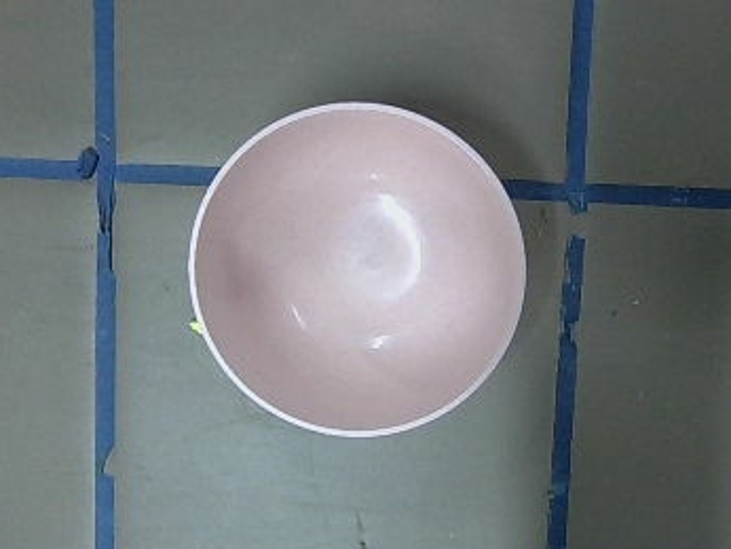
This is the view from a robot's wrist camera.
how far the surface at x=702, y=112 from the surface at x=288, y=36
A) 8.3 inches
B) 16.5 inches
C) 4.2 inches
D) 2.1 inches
A)
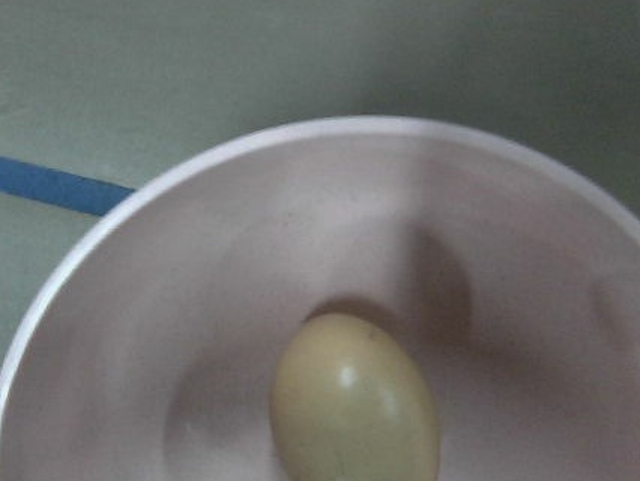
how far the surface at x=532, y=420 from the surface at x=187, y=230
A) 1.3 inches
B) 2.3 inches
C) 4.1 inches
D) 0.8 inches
C)
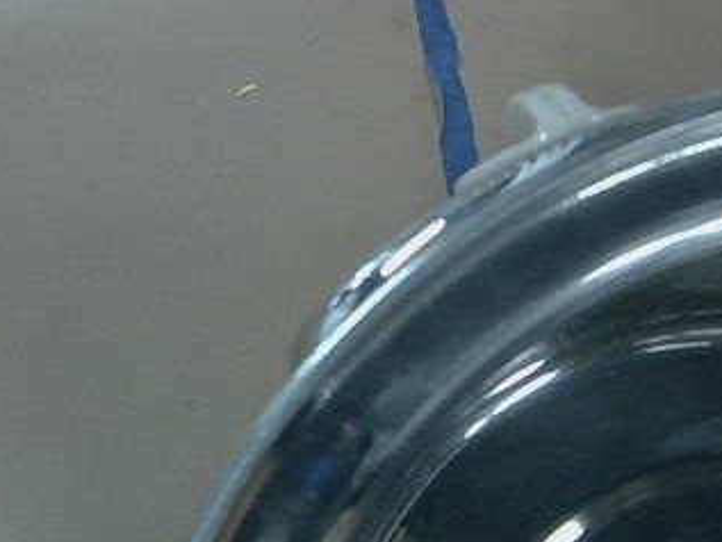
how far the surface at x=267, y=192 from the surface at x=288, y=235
0.5 inches
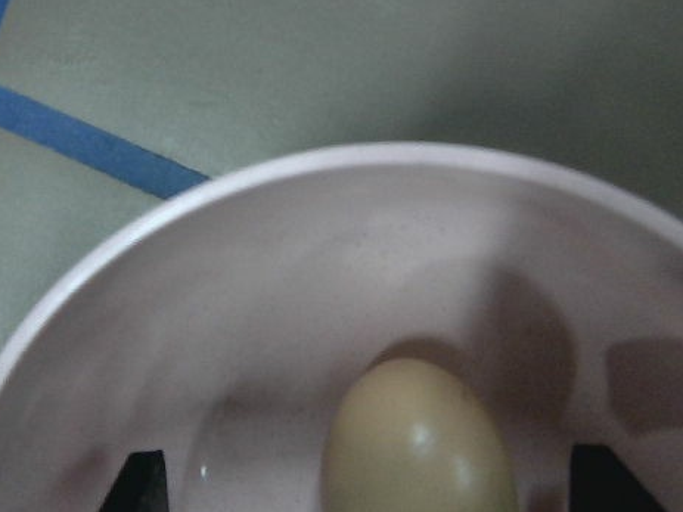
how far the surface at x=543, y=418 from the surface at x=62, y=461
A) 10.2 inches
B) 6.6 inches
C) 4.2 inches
C)
